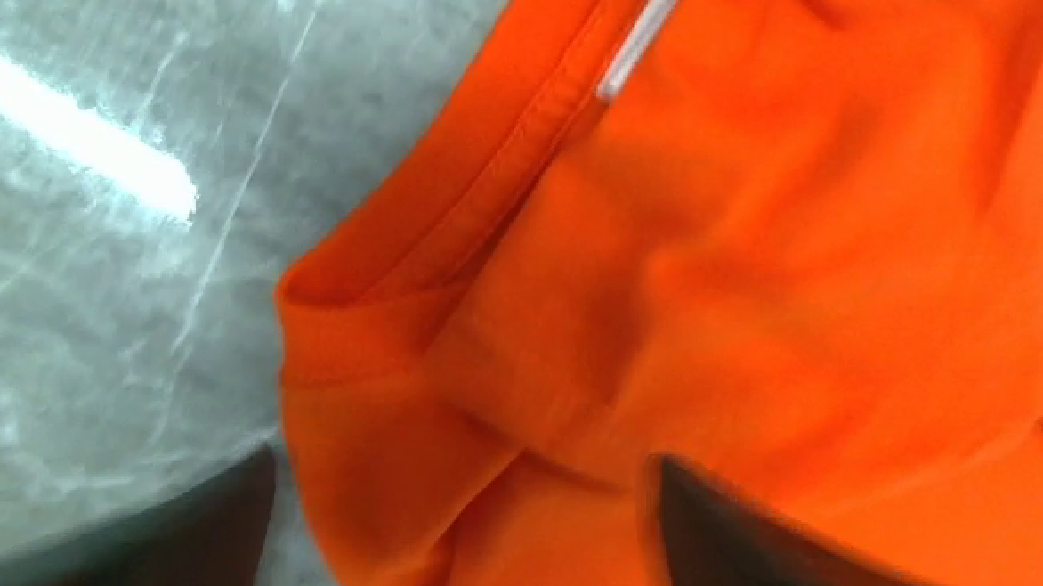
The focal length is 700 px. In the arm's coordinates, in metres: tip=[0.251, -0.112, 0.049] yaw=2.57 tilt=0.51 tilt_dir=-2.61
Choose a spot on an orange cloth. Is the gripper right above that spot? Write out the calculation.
Orange cloth: pixel (773, 269)
Going straight down, the gripper lands at: (443, 408)
Offset right in the image ≈ 0.084 m
Offset up in the image ≈ 0.032 m
Image right, in the arm's axes = (cos(yaw), sin(yaw)) = (cos(2.57), sin(2.57)) = (-0.841, 0.541)
Image up, in the arm's axes = (-sin(yaw), cos(yaw)) = (-0.541, -0.841)
Move = offset right * image right + offset up * image up = 0.084 * (-0.841, 0.541) + 0.032 * (-0.541, -0.841) = (-0.088, 0.019) m
Target = tip + move = (0.251, -0.112) + (-0.088, 0.019) = (0.163, -0.093) m
Length of the move = sqrt((-0.088)^2 + 0.019^2) = 0.090 m
Lined up (within 0.02 m)? 0.090 >= 0.02, so no
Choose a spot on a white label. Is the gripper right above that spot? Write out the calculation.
White label: pixel (655, 13)
Going straight down, the gripper lands at: (443, 408)
Offset right in the image ≈ 0.051 m
Offset up in the image ≈ 0.089 m
Image right, in the arm's axes = (cos(yaw), sin(yaw)) = (cos(2.57), sin(2.57)) = (-0.841, 0.541)
Image up, in the arm's axes = (-sin(yaw), cos(yaw)) = (-0.541, -0.841)
Move = offset right * image right + offset up * image up = 0.051 * (-0.841, 0.541) + 0.089 * (-0.541, -0.841) = (-0.091, -0.047) m
Target = tip + move = (0.251, -0.112) + (-0.091, -0.047) = (0.160, -0.159) m
Length of the move = sqrt((-0.091)^2 + (-0.047)^2) = 0.102 m
Lined up (within 0.02 m)? 0.102 >= 0.02, so no
